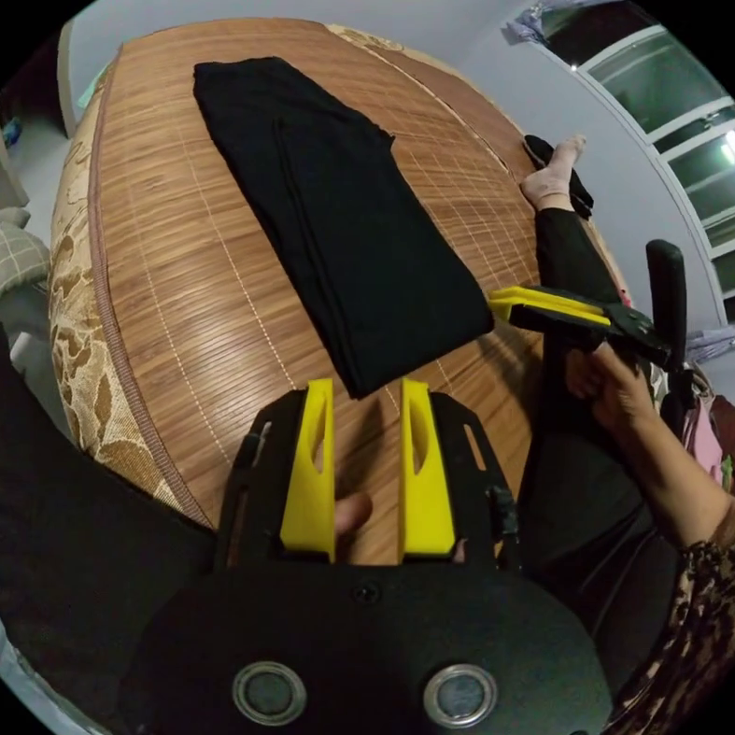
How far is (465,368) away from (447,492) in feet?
0.745

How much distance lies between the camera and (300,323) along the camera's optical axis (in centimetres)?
21.0

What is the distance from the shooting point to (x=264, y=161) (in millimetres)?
222

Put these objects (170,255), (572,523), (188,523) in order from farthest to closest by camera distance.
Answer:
(572,523) > (170,255) > (188,523)

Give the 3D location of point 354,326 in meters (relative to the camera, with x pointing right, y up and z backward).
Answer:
(-0.010, 0.033, -0.212)

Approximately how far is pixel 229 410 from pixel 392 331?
14.7 centimetres

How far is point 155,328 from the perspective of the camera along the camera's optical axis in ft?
0.520

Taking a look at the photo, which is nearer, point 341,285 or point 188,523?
point 188,523

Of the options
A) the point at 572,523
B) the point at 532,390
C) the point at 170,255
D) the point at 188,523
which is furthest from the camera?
the point at 532,390

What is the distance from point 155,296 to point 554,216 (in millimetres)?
712

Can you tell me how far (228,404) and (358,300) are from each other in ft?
0.434

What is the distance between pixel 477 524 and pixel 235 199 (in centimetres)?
30.0

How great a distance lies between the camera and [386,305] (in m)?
0.231

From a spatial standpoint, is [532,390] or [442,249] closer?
[442,249]

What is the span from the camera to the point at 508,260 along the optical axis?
38.4cm

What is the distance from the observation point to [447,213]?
13.33 inches

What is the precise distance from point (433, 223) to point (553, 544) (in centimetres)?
41.1

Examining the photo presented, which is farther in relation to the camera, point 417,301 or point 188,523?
point 417,301

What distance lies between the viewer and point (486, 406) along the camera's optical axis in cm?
28.3

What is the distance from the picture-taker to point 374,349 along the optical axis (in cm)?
21.6

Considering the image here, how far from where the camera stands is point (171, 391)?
156 millimetres

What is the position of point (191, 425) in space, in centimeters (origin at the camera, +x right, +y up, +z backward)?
(-12.3, -3.9, -15.8)

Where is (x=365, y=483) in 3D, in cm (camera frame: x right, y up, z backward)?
(-0.1, -9.6, -20.5)
